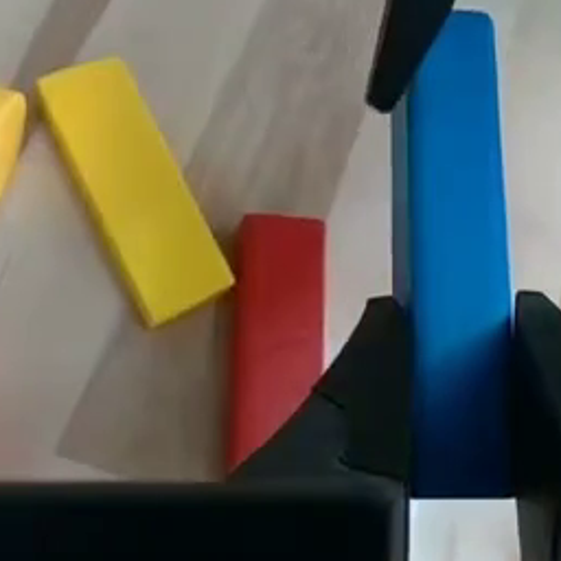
If the camera moved only as far as the yellow block at (156,233) is away, would it still fall short of the blue block at (452,290)? Answer in JSON. Answer: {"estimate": "no"}
If this photo were flipped top-to-bottom, would the yellow block at (156,233) be to the left or right of the blue block at (452,290)? Answer in JSON. Answer: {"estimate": "left"}
Printed on a clear overhead transparency and flipped over, which side of the yellow block at (156,233) would the blue block at (452,290) show up on, left or right? Answer in JSON. Answer: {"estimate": "left"}
If a photographer sorted just the yellow block at (156,233) and the blue block at (452,290) into near and far layers, would the yellow block at (156,233) go in the foreground or the background? Answer in JSON. Answer: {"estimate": "the background"}
